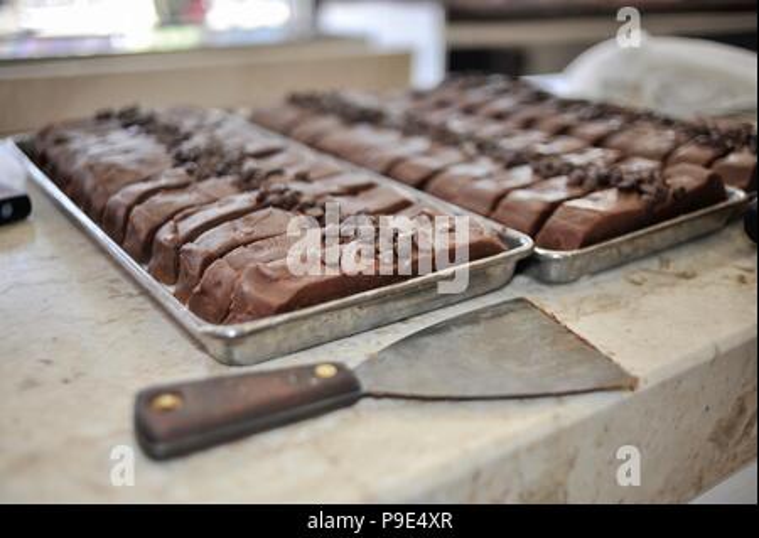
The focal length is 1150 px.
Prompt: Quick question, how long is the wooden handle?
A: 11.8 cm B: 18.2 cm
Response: A

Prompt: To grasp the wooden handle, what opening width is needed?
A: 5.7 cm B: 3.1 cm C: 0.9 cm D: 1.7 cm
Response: B

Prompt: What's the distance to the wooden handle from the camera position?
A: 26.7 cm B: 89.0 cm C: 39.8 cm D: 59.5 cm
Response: D

